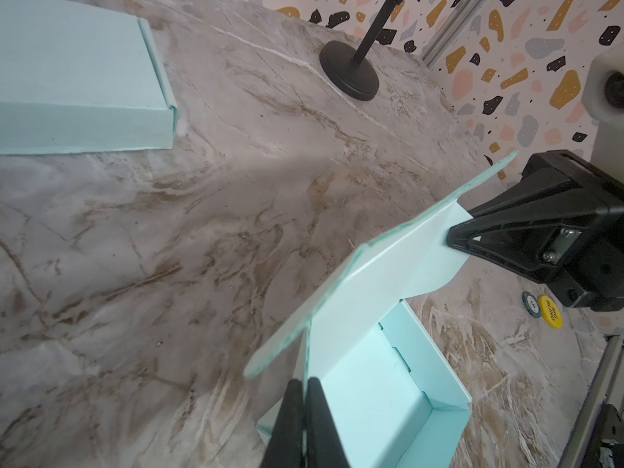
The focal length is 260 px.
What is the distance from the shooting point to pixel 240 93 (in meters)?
0.323

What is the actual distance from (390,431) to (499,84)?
735 millimetres

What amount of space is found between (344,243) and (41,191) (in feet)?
0.849

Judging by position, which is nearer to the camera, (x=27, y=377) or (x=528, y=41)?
(x=27, y=377)

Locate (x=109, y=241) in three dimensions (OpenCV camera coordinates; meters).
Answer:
(-0.149, 0.005, 0.188)

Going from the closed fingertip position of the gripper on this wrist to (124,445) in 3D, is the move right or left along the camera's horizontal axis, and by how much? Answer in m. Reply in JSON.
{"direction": "left", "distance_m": 0.107}

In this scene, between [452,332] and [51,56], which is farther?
[452,332]

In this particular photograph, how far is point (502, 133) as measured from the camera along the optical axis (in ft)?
2.129

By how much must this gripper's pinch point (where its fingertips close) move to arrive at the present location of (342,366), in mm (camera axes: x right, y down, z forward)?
(31, 55, 139)

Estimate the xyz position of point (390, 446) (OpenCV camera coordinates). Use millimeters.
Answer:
(67, 170, 220)

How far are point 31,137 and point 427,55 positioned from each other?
82.0 centimetres

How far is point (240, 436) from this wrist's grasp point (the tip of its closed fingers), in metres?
0.122

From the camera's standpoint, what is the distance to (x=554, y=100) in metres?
0.577

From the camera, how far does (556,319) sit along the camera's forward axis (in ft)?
1.454

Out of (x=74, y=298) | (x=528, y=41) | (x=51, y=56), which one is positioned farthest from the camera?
(x=528, y=41)

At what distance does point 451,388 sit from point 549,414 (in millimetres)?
230

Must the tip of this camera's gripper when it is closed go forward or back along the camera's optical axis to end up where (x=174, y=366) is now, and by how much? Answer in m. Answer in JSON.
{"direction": "forward", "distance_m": 0.083}

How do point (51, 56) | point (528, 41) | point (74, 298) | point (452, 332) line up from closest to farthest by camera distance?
point (74, 298)
point (51, 56)
point (452, 332)
point (528, 41)

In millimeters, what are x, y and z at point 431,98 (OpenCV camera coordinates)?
(269, -284, 616)

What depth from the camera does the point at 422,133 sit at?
20.26 inches

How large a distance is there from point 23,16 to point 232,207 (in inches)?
7.38

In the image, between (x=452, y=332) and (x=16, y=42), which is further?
(x=452, y=332)

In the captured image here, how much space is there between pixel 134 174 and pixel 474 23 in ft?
2.651

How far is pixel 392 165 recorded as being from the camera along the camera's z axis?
41.5 centimetres

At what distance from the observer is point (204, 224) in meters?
0.229

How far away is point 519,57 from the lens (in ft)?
2.001

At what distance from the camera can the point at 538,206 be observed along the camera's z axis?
0.590 feet
